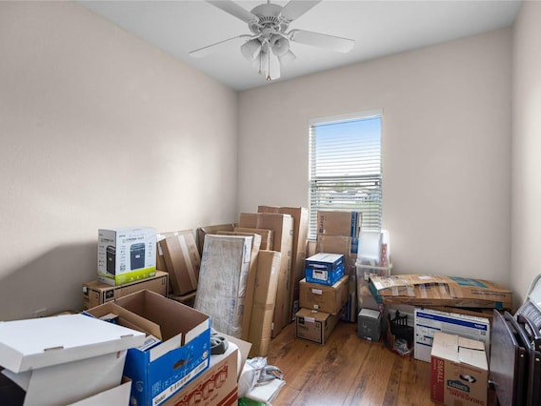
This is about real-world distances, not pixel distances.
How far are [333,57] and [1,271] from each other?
11.7 ft

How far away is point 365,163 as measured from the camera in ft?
10.8

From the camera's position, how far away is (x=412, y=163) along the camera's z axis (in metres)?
2.99

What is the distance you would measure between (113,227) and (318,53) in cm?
279

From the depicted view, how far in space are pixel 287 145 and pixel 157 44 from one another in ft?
6.15

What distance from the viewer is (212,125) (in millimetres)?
3736

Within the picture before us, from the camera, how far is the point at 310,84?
358 cm

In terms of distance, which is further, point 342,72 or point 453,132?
point 342,72

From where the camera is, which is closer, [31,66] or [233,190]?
[31,66]

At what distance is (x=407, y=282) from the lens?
260 cm

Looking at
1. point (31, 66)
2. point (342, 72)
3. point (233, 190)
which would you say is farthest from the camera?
point (233, 190)

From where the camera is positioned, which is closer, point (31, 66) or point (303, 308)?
point (31, 66)

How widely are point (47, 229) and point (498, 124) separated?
160 inches

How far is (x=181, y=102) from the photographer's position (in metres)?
3.27

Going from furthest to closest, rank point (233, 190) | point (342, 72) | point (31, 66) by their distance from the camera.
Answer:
point (233, 190), point (342, 72), point (31, 66)

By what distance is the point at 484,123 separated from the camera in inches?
105

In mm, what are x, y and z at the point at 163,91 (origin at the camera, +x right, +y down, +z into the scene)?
(-1186, -1230, 3056)

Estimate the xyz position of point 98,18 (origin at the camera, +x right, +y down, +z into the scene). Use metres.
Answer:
(-1.53, -1.64, 2.46)

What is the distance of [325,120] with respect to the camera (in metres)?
3.49

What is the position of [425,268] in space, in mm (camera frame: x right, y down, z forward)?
(1644, 692, 2904)

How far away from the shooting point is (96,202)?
8.14 feet

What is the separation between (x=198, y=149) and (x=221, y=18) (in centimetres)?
152

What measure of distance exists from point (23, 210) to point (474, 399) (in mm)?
3379
